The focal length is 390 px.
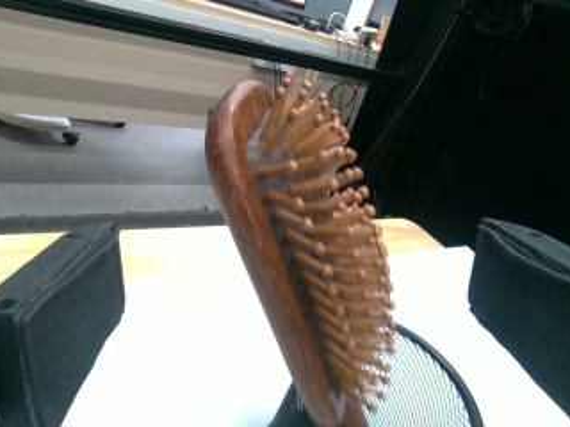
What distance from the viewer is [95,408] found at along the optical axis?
222 millimetres

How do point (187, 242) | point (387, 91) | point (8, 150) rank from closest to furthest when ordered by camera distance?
point (187, 242), point (387, 91), point (8, 150)

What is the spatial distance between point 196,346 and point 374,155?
1265mm

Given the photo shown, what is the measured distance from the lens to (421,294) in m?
0.435

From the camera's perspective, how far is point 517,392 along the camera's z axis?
13.92 inches

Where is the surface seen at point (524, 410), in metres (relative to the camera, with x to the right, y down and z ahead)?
(0.200, 0.166, 0.339)

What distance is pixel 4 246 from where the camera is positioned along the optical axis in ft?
1.052

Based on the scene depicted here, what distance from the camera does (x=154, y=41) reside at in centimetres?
117.0

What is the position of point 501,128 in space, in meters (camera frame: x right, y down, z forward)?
(0.696, -0.274, 1.301)

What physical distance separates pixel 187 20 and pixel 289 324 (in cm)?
125.3

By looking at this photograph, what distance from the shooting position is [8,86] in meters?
1.059

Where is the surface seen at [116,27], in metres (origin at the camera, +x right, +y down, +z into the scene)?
(-0.371, -0.410, 0.819)

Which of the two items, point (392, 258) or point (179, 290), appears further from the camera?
point (392, 258)

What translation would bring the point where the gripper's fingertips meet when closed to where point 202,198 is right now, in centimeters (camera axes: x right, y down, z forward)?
(-36.2, -7.3, 153.5)

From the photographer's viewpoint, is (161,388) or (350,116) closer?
(161,388)

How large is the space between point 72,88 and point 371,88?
0.995m

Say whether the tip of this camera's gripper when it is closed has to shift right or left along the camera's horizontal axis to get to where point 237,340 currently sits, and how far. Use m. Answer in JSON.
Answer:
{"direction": "left", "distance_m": 0.038}

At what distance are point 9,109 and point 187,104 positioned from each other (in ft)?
1.816

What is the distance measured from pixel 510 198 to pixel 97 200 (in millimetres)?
1429

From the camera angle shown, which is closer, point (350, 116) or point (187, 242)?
point (187, 242)

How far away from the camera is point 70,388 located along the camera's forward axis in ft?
0.226

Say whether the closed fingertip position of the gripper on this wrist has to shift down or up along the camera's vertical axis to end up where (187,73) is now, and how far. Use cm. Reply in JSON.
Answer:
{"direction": "up", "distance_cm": 48.2}

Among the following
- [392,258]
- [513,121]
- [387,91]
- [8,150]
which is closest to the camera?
[392,258]

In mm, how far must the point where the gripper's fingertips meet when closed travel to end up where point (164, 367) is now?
195

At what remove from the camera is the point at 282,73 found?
144.7 cm

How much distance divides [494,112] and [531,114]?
12.1 centimetres

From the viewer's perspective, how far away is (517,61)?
1245 mm
